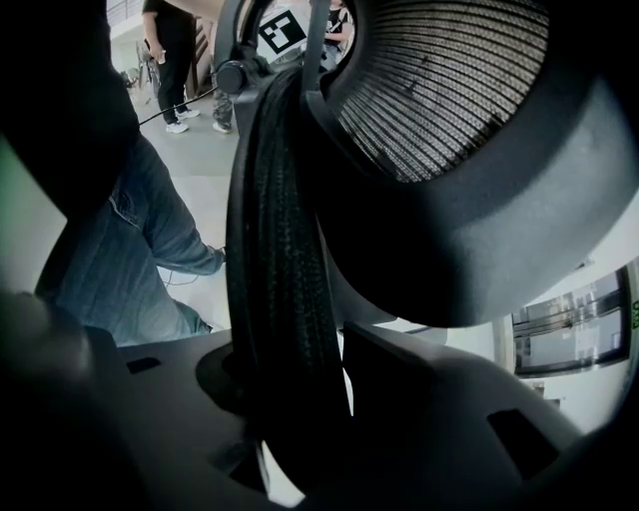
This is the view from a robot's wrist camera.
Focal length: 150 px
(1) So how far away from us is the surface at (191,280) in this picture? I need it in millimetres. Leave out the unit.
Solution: 829
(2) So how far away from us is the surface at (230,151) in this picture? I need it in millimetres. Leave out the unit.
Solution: 1021
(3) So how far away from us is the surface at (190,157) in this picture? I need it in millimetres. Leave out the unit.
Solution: 906
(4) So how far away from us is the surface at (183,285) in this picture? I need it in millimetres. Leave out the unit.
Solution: 803
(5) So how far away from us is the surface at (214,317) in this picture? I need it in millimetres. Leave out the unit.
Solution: 805
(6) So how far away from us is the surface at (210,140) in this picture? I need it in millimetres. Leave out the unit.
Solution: 992
